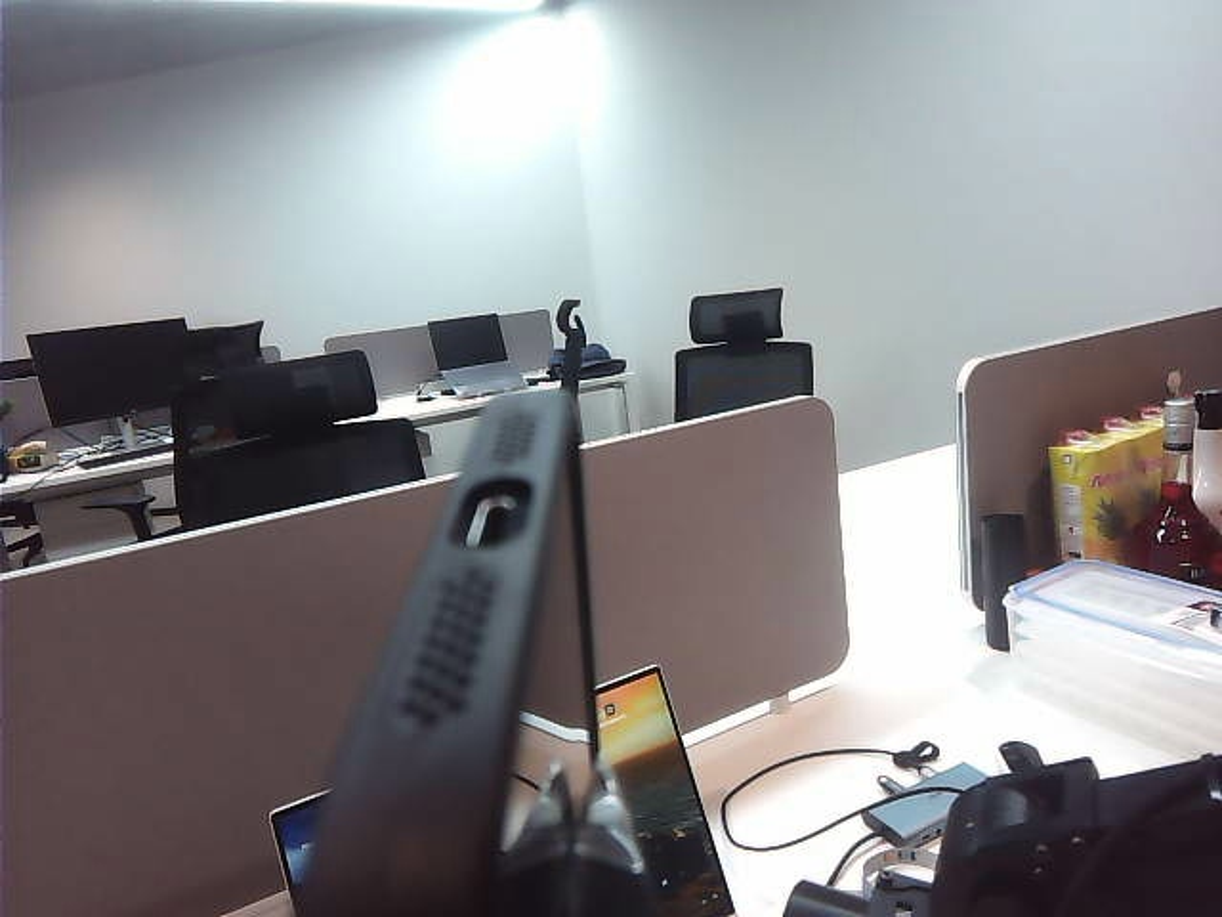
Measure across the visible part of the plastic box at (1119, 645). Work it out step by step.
Actual size: about 16.4 cm
Edge pixels: (1101, 718), (1139, 572)
Size in the image = sqrt((1139 - 1101)^2 + (718 - 572)^2) = 151 px
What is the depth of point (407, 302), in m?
4.815
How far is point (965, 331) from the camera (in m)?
2.831
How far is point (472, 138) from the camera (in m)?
4.812
